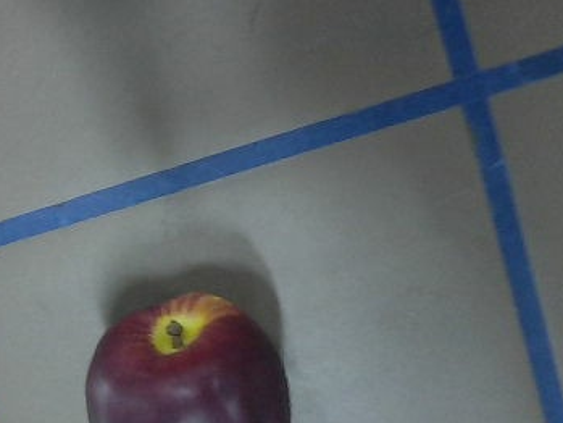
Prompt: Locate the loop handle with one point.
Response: I don't see any loop handle in this image.

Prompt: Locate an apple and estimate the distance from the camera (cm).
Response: (191,415), 24.7 centimetres

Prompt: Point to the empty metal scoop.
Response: I can't find the empty metal scoop in this picture.

